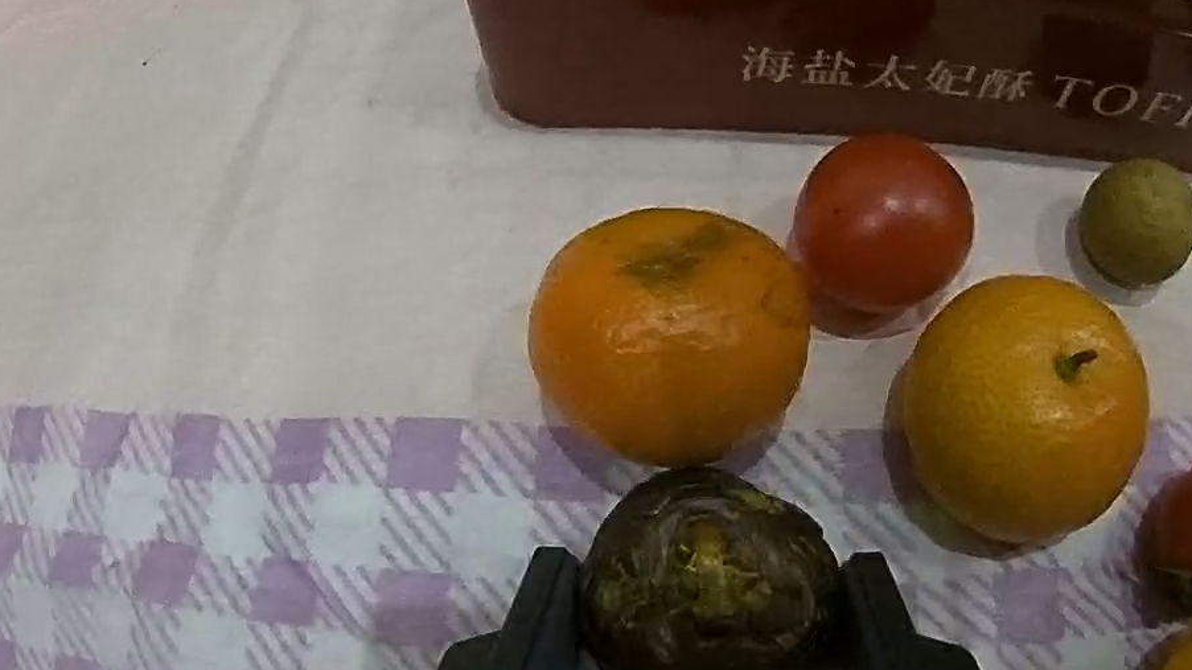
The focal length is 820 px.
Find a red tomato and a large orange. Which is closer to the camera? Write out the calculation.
Red tomato: pixel (882, 233), depth ≈ 12.5 cm
Large orange: pixel (669, 333), depth ≈ 10.4 cm
Compare the depths: 10.4 < 12.5
Closer to the camera: large orange
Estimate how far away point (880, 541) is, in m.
0.13
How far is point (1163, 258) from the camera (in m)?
0.14
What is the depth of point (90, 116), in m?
0.17
